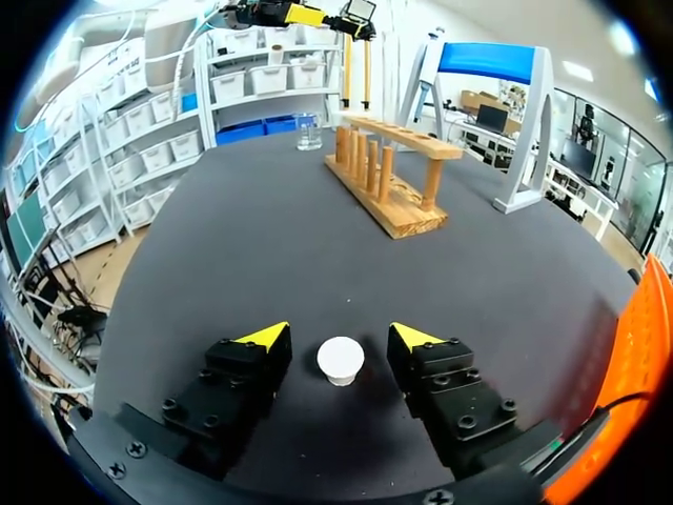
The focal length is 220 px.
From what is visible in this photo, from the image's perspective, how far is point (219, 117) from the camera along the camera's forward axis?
1750 millimetres

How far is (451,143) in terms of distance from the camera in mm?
2610

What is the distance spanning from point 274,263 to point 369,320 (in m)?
0.092

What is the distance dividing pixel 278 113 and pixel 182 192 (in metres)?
2.139

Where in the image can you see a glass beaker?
[307,130]

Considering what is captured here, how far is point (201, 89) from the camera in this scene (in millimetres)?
1163

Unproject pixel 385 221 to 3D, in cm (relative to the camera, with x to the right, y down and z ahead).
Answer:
(4.3, -2.4, 21.3)

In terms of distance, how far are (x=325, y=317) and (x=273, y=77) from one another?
6.042 feet

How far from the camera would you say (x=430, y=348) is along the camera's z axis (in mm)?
74

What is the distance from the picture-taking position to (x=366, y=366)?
113mm

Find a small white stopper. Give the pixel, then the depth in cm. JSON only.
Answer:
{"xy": [342, 361], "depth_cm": 9.3}

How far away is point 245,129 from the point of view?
1491 millimetres

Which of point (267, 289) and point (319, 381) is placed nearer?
point (319, 381)

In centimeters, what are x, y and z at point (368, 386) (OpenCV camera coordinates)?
(1.5, 7.7, 10.3)

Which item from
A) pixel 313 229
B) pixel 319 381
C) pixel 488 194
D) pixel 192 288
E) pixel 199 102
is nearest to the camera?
pixel 319 381

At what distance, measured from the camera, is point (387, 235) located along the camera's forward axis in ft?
0.689

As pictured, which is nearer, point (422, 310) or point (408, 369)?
point (408, 369)

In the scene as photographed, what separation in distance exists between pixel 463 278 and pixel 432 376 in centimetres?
12.1

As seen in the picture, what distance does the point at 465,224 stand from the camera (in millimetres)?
223
